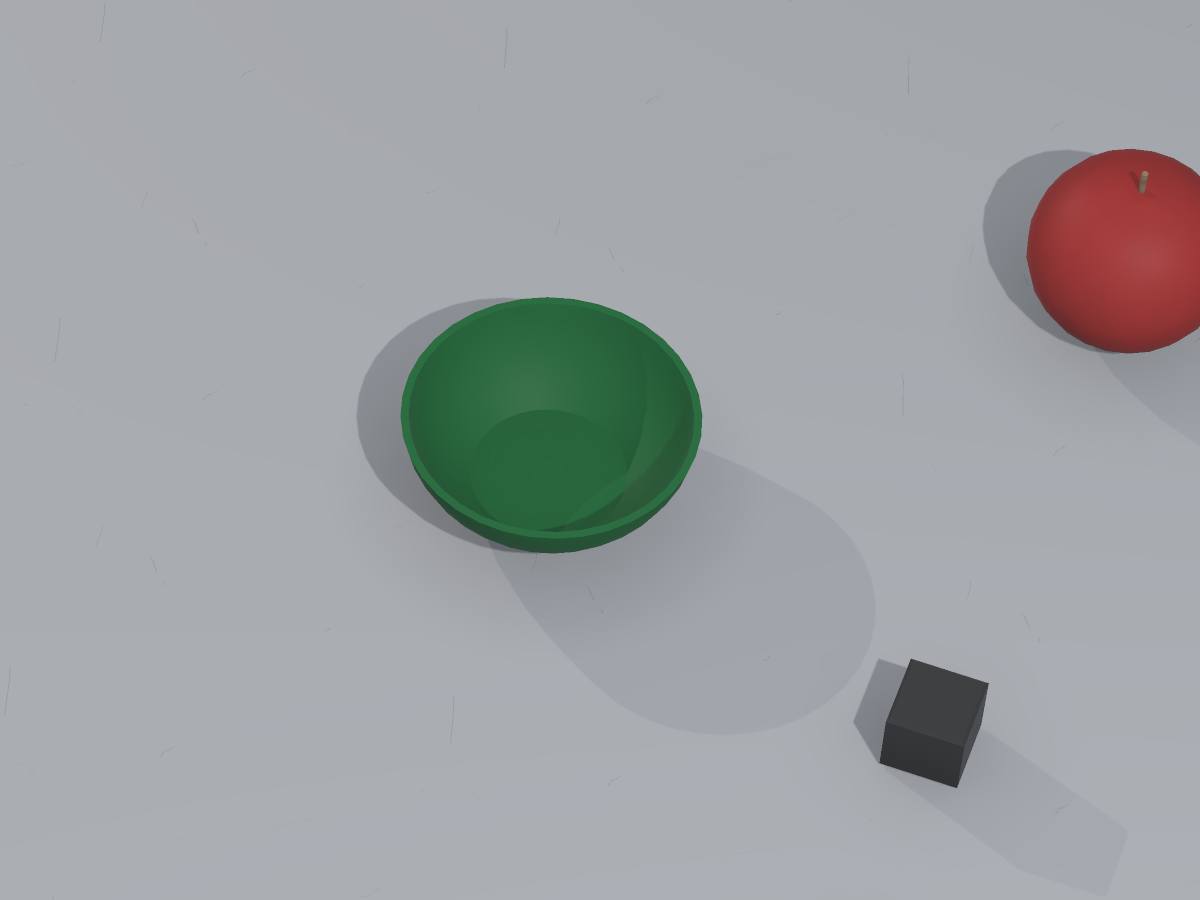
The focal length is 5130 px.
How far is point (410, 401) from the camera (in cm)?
189.6
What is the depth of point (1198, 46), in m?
2.069
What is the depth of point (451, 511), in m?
1.873
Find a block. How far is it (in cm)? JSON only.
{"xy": [933, 723], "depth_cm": 183.2}
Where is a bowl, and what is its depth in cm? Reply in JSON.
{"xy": [551, 423], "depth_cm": 193.6}
